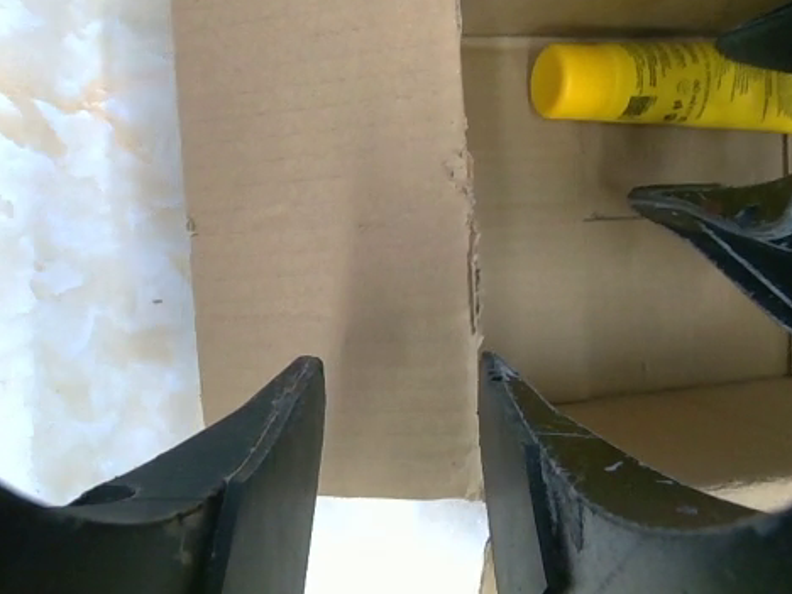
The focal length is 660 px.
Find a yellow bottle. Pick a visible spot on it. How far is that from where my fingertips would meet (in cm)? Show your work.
Where the fingertips would meet: pixel (398, 372), depth ≈ 14.9 cm
Yellow bottle: pixel (662, 82), depth ≈ 25.2 cm
Ahead = object depth − fingertip depth = 25.2 − 14.9 = 10.3 cm
Right of the fingertips ≈ 10.2 cm
Down from the fingertips ≈ -9.8 cm
Distance = √(ahead² + right² + down²) = √(10.3² + 10.2² + (-9.8)²) = 17.5 cm
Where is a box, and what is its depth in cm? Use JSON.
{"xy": [395, 219], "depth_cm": 17.2}
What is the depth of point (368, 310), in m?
0.175
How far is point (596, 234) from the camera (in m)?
0.288
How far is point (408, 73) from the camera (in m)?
0.169
